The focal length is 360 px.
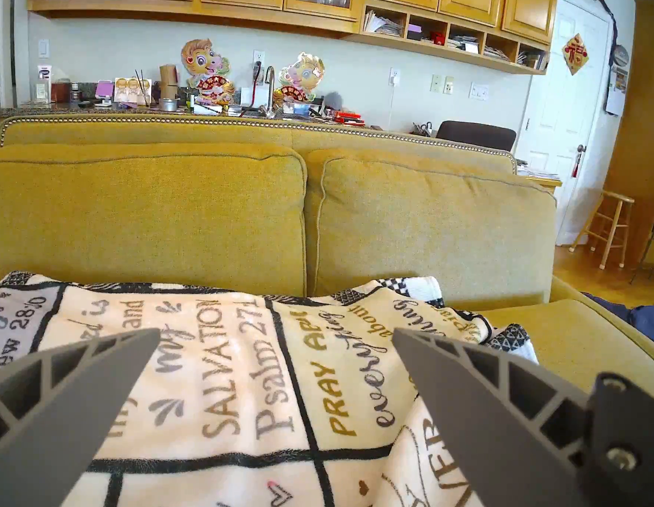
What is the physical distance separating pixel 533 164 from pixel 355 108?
1.592 metres

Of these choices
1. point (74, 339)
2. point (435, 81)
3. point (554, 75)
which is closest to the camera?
point (74, 339)

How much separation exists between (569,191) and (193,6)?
324.1cm

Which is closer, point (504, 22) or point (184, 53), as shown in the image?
point (184, 53)

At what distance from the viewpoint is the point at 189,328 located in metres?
0.425

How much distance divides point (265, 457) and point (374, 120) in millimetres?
2355

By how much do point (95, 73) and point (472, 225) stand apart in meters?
2.084

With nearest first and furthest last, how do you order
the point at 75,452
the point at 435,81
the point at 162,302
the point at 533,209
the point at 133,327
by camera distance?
1. the point at 75,452
2. the point at 133,327
3. the point at 162,302
4. the point at 533,209
5. the point at 435,81

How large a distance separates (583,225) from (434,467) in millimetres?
3833

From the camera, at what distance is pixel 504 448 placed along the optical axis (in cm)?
7.1

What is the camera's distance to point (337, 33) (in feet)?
6.303

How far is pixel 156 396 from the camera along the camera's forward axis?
326 mm

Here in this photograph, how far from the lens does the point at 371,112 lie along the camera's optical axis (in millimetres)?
2345

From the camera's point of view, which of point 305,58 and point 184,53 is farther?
point 305,58

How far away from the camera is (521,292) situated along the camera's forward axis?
32.32 inches

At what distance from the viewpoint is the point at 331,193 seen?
2.341 feet

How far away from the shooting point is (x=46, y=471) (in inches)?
2.23

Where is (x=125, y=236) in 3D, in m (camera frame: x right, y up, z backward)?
(-0.333, 0.026, -0.557)

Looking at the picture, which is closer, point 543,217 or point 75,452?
point 75,452

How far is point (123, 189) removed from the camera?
56.3 centimetres

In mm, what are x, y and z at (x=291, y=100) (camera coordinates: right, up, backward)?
(-193, 935, -2127)

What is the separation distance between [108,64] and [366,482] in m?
2.276

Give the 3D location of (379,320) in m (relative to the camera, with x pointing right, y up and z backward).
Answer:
(0.084, -0.102, -0.561)
